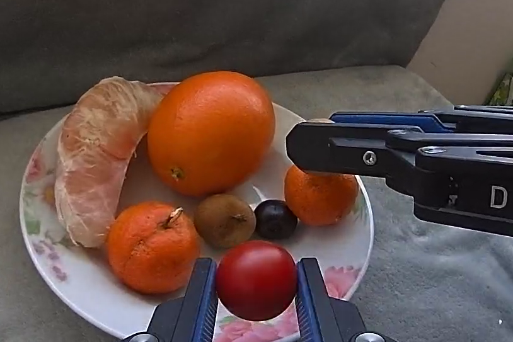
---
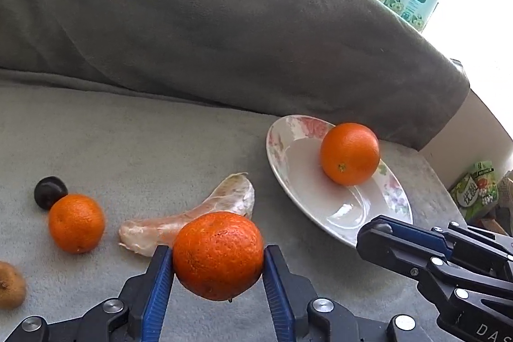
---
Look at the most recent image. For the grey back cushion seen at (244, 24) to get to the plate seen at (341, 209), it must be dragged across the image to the right.
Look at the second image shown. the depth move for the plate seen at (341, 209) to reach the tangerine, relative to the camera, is closer
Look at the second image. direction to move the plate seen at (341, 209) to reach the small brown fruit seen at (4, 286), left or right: left
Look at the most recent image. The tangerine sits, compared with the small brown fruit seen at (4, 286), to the right in the photo.
